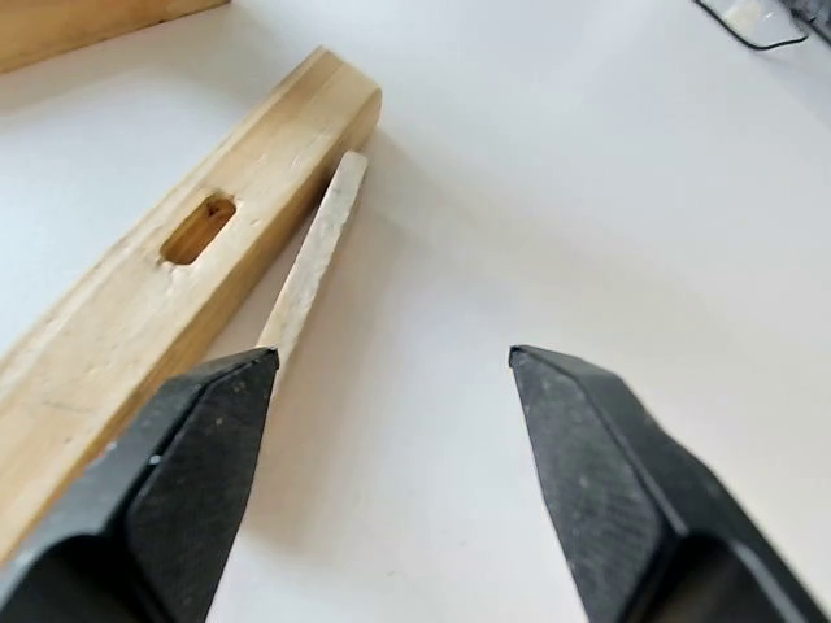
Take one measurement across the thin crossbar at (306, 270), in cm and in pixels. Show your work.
Real size ≈ 1.1 cm
Edge pixels: (293, 264), (324, 278)
Size in the image = √((324 - 293)² + (278 - 264)²) = 34 px
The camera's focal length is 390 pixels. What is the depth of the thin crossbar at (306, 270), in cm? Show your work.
Distance from the camera = focal length × real size / size in the image = 390 × 1.1 / 34 = 12.6 cm
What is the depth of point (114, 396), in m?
0.09
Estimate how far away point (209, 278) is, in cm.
11.1
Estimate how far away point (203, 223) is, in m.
0.12
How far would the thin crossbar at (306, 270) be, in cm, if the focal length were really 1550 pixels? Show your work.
Distance from the camera = focal length × real size / size in the image = 1550 × 1.1 / 34 = 50.1 cm
